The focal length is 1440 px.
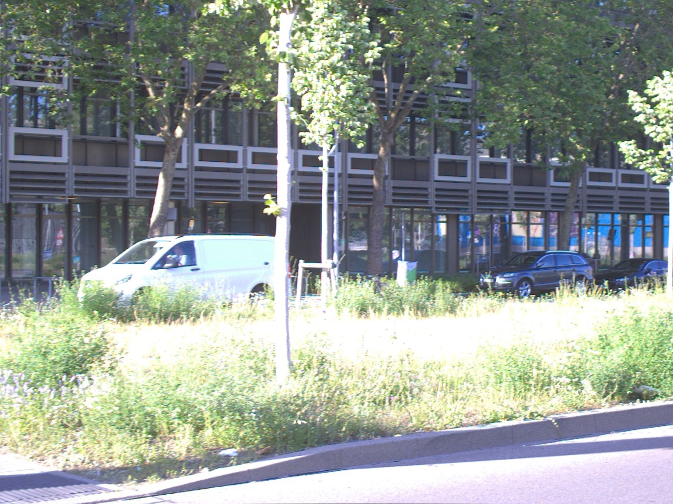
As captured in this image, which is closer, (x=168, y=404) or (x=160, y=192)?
(x=168, y=404)

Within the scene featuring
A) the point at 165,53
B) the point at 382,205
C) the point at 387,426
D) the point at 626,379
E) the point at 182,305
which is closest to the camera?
the point at 387,426

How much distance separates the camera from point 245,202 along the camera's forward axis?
59.4m

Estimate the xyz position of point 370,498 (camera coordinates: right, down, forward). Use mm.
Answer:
(188, 1372, 8062)

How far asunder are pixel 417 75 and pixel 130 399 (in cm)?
4155

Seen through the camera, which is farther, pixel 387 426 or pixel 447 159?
pixel 447 159

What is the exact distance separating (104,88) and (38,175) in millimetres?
4680

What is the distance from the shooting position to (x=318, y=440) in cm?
905

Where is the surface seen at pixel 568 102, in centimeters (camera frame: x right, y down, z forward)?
(768, -493, 4768)

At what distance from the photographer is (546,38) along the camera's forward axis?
48.1 m

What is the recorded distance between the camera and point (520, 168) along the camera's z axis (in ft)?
210

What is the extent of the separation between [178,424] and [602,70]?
4354 cm

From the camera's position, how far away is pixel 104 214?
5525cm

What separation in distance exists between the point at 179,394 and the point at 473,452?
6.58ft

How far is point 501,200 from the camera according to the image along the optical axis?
2492 inches

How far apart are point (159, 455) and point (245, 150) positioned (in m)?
46.9

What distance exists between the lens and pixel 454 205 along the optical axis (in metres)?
61.4

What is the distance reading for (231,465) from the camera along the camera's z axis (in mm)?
8618

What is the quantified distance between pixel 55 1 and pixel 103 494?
106ft

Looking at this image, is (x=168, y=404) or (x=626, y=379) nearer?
(x=168, y=404)

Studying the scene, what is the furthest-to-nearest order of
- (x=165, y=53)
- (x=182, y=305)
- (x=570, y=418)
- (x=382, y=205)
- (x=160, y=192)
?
(x=382, y=205) > (x=160, y=192) > (x=165, y=53) > (x=182, y=305) > (x=570, y=418)

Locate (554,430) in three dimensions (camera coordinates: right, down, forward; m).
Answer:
(1.57, 1.27, 10.34)

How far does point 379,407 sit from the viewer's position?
33.4 feet
